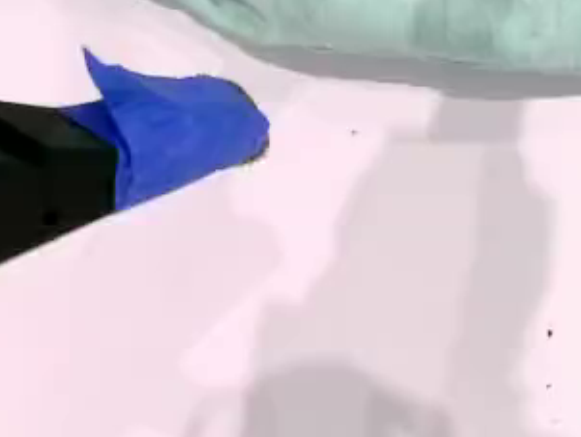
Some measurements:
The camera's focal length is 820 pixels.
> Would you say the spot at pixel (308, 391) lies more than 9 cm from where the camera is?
Yep
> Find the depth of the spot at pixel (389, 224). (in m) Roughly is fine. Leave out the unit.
0.17
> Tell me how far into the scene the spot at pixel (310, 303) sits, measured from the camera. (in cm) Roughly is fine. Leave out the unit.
17
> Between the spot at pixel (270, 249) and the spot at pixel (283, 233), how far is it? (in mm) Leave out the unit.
5
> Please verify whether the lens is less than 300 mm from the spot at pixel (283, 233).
Yep
